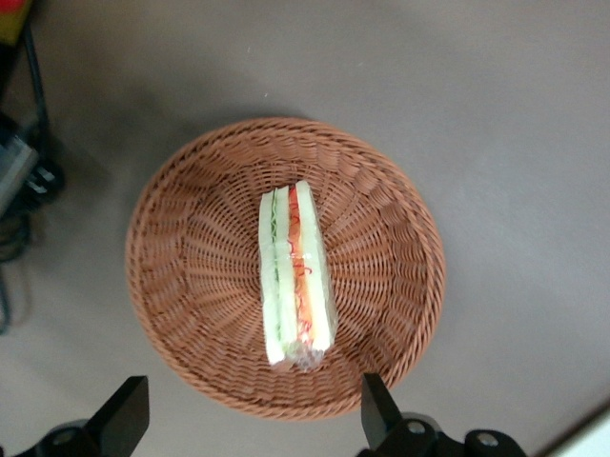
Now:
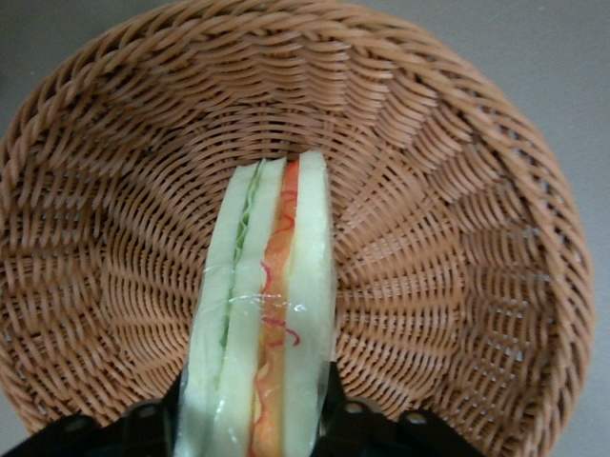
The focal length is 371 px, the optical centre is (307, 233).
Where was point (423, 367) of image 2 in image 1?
[380, 290]
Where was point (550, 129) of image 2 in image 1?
[417, 145]
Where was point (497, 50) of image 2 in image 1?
[378, 110]
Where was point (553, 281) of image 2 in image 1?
[416, 226]
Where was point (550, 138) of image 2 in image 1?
[418, 149]
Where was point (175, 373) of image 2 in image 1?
[241, 324]
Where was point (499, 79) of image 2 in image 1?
[383, 124]
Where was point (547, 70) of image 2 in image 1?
[407, 115]
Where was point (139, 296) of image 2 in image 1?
[212, 283]
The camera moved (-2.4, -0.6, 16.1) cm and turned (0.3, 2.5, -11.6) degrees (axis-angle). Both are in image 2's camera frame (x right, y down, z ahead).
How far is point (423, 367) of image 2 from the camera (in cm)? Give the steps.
Same point in image 1: (380, 290)
Lens distortion: small
Corrected for the turn = (380, 290) rotated by (-0.3, -2.5, 11.6) degrees = (350, 303)
Shift in x = 350 - 423 = -73 px
Pixels from centre = 350 - 307 = 43 px
Depth = (focal length × move right - pixels from centre × move ahead) / shift = (371 × (-2.4) - 43 × 16.1) / (-73) = (-890.4 - 692.3) / (-73) = -1582.7 / (-73) = 21.7 cm
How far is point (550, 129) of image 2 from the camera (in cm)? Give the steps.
Same point in image 1: (417, 145)
Lens distortion: small
Corrected for the turn = (417, 145) rotated by (-0.3, -2.5, 11.6) degrees = (415, 170)
Shift in x = 415 - 550 = -135 px
Pixels from centre = 415 - 307 = 108 px
Depth = (focal length × move right - pixels from centre × move ahead) / shift = (371 × (-2.4) - 108 × 16.1) / (-135) = (-890.4 - 1738.8) / (-135) = -2629.2 / (-135) = 19.5 cm
